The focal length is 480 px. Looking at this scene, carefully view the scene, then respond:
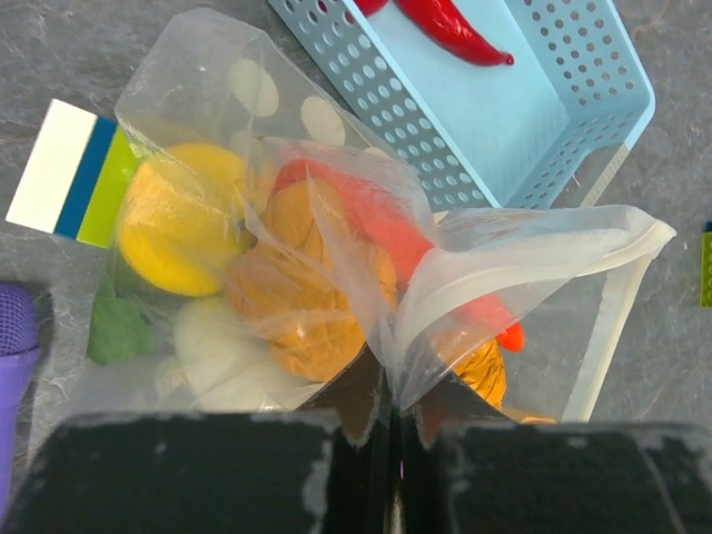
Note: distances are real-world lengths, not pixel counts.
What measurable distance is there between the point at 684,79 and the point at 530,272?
0.628 meters

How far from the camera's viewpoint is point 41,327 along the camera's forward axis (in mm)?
273

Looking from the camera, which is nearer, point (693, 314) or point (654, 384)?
point (654, 384)

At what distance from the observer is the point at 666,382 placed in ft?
1.765

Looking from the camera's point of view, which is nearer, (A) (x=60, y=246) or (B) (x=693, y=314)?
(A) (x=60, y=246)

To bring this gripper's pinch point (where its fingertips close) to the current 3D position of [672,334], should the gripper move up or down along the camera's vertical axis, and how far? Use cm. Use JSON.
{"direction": "down", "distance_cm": 6.3}

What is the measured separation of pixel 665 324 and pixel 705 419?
6.51 inches

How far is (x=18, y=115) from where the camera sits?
0.882 feet

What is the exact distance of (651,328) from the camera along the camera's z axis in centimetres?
52.3

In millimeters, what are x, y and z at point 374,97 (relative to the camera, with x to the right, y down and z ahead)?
(13, -110, 313)

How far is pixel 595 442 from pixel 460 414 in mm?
47

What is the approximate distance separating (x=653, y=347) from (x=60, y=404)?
0.564m

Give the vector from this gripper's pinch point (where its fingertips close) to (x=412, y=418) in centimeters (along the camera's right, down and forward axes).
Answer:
(-0.5, 0.5, -7.3)

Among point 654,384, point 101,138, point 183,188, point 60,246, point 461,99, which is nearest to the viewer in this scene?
point 183,188

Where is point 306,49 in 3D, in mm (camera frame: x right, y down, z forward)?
(-33, -147, 330)

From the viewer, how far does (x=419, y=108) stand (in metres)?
0.285

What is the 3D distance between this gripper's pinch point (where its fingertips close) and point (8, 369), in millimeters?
192

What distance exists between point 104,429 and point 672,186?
655 mm

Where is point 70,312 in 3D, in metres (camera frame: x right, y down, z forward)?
(-0.156, 0.025, 0.279)

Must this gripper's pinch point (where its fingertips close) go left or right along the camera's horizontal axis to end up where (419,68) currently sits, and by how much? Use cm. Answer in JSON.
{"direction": "right", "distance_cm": 3.7}

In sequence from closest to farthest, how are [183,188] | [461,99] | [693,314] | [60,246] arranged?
1. [183,188]
2. [60,246]
3. [461,99]
4. [693,314]

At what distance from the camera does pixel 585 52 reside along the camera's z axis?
397 mm

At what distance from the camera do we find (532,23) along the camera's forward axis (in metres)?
0.410

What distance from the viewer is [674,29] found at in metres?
0.543

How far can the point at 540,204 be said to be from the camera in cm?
38.2

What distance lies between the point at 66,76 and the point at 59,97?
0.041 ft
